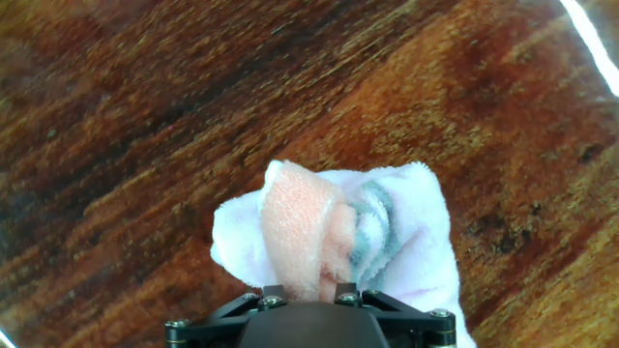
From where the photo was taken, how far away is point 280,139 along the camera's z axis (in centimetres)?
29.3

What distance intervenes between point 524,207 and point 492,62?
10.4cm

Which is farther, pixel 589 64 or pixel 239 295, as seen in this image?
pixel 589 64

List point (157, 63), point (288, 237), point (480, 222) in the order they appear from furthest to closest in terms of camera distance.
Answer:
point (480, 222), point (157, 63), point (288, 237)

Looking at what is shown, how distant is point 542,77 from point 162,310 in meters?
0.305

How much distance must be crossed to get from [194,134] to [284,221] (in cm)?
14.2

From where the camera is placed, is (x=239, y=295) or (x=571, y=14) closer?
(x=239, y=295)

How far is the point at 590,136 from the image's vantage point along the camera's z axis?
31.4 cm

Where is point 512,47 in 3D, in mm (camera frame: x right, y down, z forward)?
(140, -93, 309)

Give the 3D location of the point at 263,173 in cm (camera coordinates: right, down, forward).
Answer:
(-3.3, -0.4, 29.1)

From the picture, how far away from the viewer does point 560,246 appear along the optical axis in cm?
31.1

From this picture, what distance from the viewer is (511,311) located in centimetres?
30.7

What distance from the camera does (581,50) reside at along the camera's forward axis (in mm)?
314

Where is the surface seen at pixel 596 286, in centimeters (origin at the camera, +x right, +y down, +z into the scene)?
(20.2, 7.6, 31.2)

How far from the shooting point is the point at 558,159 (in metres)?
0.311

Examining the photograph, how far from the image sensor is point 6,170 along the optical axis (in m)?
0.275

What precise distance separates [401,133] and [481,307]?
133mm

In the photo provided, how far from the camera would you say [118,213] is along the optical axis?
0.282 m

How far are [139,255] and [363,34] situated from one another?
0.209 meters

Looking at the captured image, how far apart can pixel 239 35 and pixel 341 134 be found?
0.095 meters

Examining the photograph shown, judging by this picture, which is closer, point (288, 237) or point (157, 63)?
point (288, 237)

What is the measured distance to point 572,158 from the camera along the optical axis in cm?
31.2

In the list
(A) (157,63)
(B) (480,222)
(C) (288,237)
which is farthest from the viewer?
(B) (480,222)
